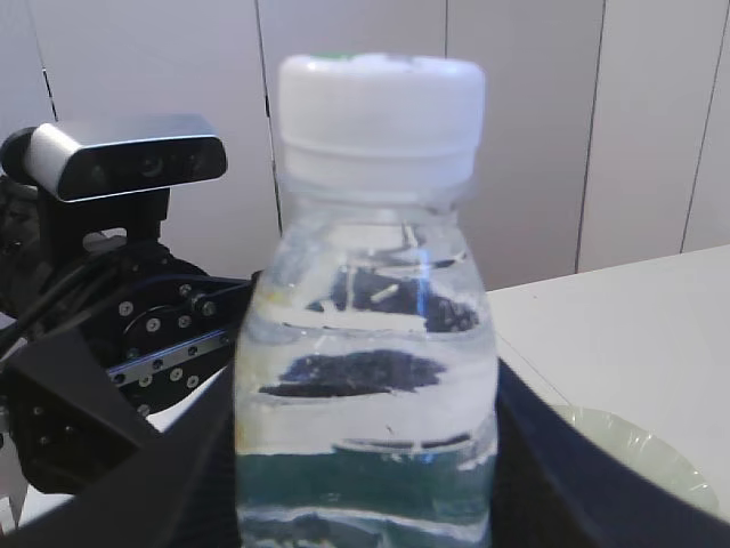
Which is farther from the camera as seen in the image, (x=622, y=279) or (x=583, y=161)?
(x=583, y=161)

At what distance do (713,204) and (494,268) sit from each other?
1.816ft

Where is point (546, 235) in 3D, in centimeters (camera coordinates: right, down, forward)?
(51.3, -4.9, 160.2)

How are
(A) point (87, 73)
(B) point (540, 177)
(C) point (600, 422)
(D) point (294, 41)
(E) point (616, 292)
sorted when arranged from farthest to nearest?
(B) point (540, 177)
(D) point (294, 41)
(A) point (87, 73)
(E) point (616, 292)
(C) point (600, 422)

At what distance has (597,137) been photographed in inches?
58.51

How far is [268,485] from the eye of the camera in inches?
3.24

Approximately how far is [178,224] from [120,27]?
0.410 m

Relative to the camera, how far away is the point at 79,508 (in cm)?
6.7

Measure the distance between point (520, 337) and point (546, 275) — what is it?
0.868 m

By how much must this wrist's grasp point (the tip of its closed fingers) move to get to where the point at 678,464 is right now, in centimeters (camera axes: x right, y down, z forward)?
(29.7, 17.5, 41.6)

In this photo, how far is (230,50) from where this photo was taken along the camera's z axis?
115.0 centimetres

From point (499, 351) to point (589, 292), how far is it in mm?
262

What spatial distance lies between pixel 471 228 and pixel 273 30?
710 mm

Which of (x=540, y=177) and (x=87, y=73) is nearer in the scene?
(x=87, y=73)

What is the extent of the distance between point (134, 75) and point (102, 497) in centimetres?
119.6

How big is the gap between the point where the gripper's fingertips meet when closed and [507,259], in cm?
152.0

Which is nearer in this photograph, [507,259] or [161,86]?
[161,86]

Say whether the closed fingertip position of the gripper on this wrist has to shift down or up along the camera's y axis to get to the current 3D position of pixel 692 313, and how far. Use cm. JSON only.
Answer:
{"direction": "down", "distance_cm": 7.1}

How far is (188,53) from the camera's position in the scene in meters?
1.130

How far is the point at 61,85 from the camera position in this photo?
3.576 ft

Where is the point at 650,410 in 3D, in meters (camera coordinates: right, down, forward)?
(0.345, 0.192, 0.688)

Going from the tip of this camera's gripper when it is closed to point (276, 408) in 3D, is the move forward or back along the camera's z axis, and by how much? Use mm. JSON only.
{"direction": "back", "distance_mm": 41}

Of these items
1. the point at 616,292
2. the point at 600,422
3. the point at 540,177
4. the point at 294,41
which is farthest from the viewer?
the point at 540,177

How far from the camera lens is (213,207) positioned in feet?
4.146

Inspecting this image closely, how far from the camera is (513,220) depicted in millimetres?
1544

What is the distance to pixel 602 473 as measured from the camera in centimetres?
7.4

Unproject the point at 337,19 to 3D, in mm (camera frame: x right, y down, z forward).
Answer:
(-64, -496, 1198)
